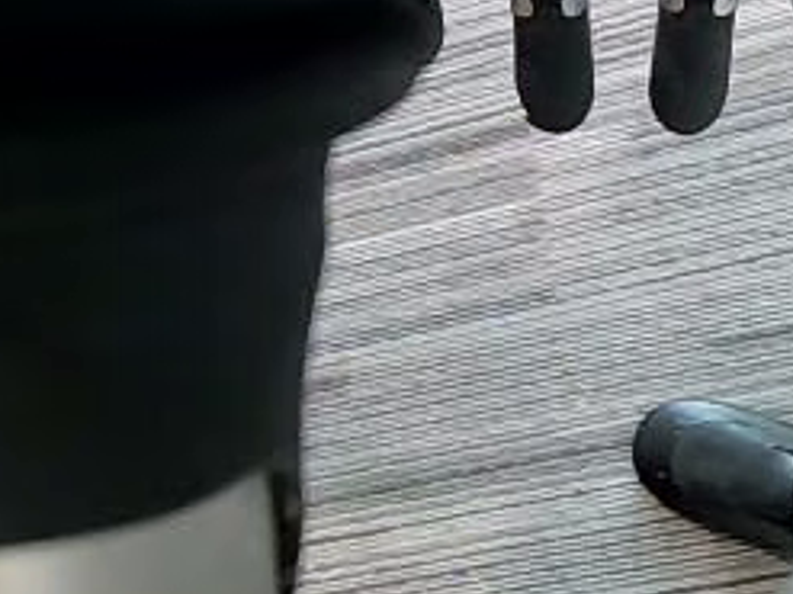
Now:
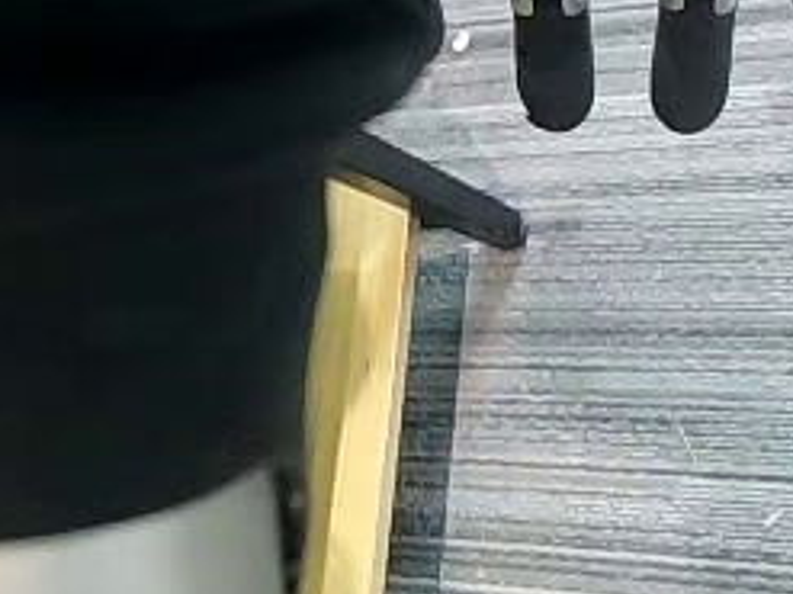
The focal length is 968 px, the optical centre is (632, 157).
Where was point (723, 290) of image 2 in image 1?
[500, 421]
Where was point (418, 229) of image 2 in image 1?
hidden
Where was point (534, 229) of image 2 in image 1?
hidden
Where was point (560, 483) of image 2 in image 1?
out of view
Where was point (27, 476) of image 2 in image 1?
on the gripper
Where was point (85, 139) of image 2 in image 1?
on the gripper
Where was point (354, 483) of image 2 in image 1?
out of view
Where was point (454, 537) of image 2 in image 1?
out of view
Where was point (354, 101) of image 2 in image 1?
on the gripper
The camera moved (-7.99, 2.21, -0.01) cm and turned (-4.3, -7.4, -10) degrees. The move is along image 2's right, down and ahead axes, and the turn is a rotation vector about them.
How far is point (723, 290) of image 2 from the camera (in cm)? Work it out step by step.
Same point in image 1: (500, 421)
Lens distortion: small
Corrected for the turn = (500, 421) rotated by (4.3, 7.4, 10) degrees = (590, 327)
Disparity in x = 590 - 723 = -133 px
Pixels from centre = 590 - 632 = -42 px
Depth = (focal length * move right - pixels from centre * move ahead) / disparity = (968 * (-7.99) - (-42) * (-0.01)) / (-133) = (-7734.32 - 0.42) / (-133) = -7734.74 / (-133) = 58.2 cm
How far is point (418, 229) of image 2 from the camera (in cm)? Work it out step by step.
Same point in image 1: hidden, so can't triangulate
Depth: about 57.3 cm
